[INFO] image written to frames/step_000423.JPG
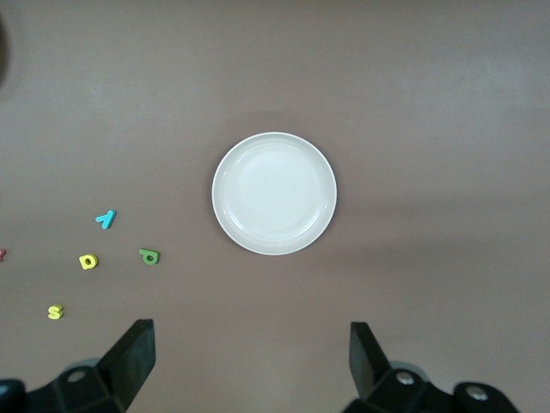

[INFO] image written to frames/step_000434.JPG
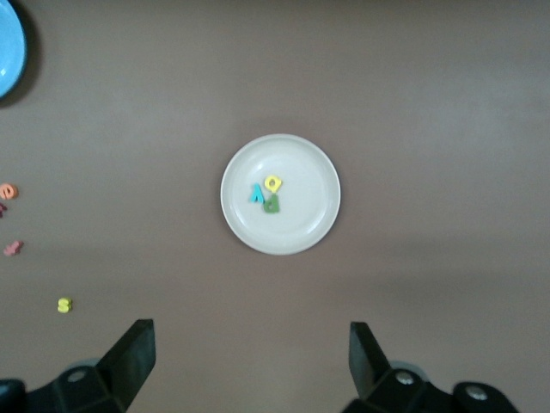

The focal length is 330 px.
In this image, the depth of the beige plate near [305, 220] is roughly 57 cm.
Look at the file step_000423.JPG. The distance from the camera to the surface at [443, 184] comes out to 55 cm.
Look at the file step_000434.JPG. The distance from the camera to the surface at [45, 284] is 60 cm.
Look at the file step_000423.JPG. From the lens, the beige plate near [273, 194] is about 55 cm away.
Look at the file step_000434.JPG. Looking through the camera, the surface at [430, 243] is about 58 cm away.
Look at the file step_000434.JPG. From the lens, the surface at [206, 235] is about 59 cm away.
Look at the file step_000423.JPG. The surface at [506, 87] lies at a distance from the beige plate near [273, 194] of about 41 cm.
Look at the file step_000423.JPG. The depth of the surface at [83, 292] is 58 cm.
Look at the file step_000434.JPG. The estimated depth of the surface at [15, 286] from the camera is 60 cm.
